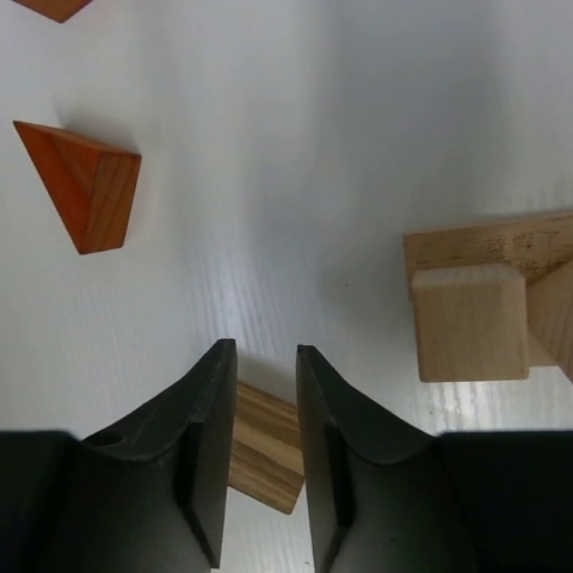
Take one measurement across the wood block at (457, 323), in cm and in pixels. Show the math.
Actual size ≈ 2.9 cm
Edge pixels: (416, 326), (527, 320)
Size in pixels = √((527 - 416)² + (326 - 320)²) = 111 px
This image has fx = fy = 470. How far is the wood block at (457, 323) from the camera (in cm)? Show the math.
Distance = focal length × actual size / size in pixels = 470 × 2.9 / 111 = 12.3 cm
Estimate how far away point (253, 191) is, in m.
0.188
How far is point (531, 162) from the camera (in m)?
0.157
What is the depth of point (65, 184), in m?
0.179
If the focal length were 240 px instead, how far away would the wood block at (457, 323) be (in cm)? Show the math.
Distance = focal length × actual size / size in pixels = 240 × 2.9 / 111 = 6.3 cm
